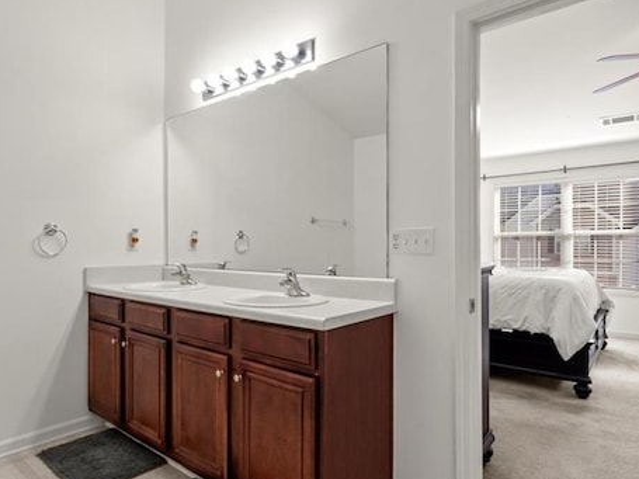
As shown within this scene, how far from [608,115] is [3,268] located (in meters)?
5.49

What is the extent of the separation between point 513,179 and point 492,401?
4199 mm

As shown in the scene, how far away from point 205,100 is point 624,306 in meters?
5.73

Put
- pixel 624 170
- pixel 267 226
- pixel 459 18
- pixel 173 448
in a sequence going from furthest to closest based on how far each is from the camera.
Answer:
pixel 624 170
pixel 267 226
pixel 173 448
pixel 459 18

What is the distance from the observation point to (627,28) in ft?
10.0

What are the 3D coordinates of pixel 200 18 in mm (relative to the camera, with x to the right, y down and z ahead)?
(-748, -1375, 2817)

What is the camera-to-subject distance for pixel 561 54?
3399 millimetres

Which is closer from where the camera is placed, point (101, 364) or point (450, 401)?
point (450, 401)

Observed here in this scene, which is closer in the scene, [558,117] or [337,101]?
[337,101]

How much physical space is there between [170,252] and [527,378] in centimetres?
308

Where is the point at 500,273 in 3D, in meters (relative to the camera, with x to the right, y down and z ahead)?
(1.67, 0.31, 4.40)

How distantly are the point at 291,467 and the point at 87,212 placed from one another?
1.89 meters

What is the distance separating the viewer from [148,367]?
2228 mm

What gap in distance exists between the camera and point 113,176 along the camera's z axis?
9.04ft

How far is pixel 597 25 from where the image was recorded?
2996mm

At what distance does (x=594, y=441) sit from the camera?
2703mm

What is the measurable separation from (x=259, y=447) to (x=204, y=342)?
49 centimetres

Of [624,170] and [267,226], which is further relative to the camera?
[624,170]

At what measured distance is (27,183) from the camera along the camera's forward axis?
2397 mm

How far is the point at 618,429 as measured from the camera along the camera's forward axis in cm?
290

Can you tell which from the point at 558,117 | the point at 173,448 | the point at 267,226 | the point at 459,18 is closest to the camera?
the point at 459,18

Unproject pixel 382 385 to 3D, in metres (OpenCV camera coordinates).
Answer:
(0.25, 0.59, 1.88)

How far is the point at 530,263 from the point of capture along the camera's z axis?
6.63 metres
